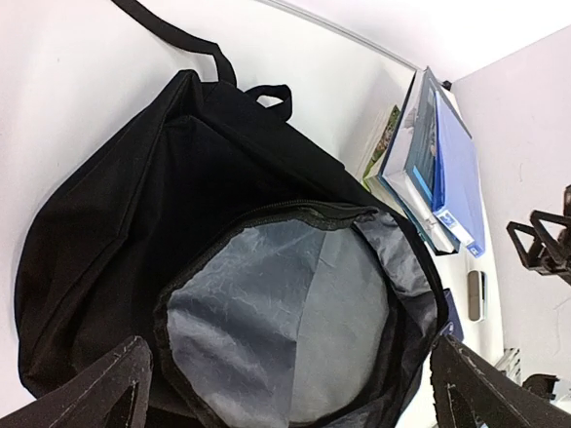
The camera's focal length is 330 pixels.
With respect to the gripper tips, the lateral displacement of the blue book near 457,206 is 22.0 cm to the right.
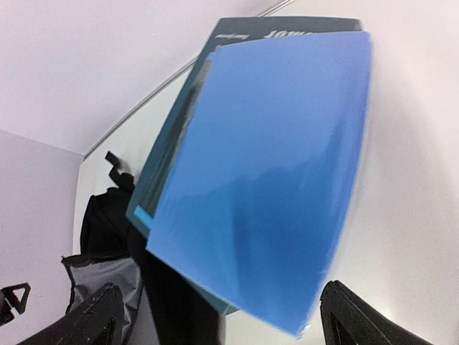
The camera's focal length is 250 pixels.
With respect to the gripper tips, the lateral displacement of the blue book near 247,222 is 1.5 cm to the right.
